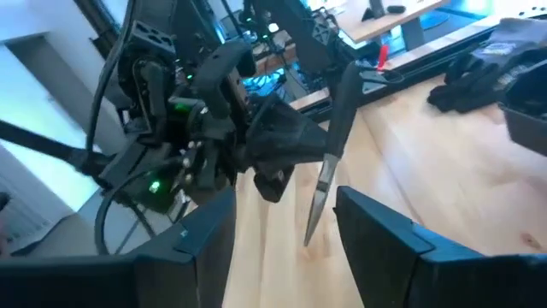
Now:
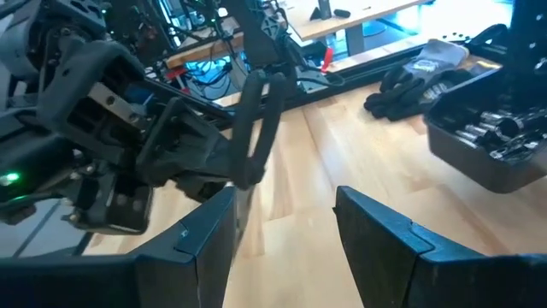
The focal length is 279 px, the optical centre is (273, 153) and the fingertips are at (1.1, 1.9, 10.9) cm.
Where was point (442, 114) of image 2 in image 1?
[523, 98]
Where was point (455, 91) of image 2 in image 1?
[537, 69]
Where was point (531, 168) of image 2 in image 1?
out of view
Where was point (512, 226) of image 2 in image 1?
out of view
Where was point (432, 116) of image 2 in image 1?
[510, 102]
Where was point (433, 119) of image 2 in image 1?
[512, 104]
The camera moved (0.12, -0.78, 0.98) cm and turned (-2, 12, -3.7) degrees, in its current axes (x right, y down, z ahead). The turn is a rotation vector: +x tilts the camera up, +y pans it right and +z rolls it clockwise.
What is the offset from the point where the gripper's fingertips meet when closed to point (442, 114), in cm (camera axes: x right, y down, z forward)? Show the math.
Match in image 1: (523, 98)
Lens distortion: small
Without the rotation = (523, 98) rotated by (2, -12, 3.7) degrees = (437, 109)
Disparity in x = 437 - 442 = -5 px, too small to triangulate
Depth by eye ≈ 27.7 cm
Right of the camera ≈ 17.0 cm
Down from the camera ≈ -3.9 cm
Offset = (right, down, depth) - fingertips = (17.0, -3.9, 27.7) - (1.1, 1.9, 10.9) = (15.9, -5.8, 16.8) cm
If I closed now, would that point be between the fingertips? no
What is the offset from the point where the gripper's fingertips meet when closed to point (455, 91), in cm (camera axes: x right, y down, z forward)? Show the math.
Match in image 1: (537, 69)
Lens distortion: small
Without the rotation = (537, 69) rotated by (2, -12, 3.7) degrees = (449, 85)
Disparity in x = 449 - 455 = -6 px, too small to triangulate
Depth by eye ≈ 26.9 cm
Right of the camera ≈ 17.9 cm
Down from the camera ≈ -6.0 cm
Offset = (right, down, depth) - fingertips = (17.9, -6.0, 26.9) - (1.1, 1.9, 10.9) = (16.8, -7.9, 16.0) cm
If I closed now, would that point be between the fingertips? no
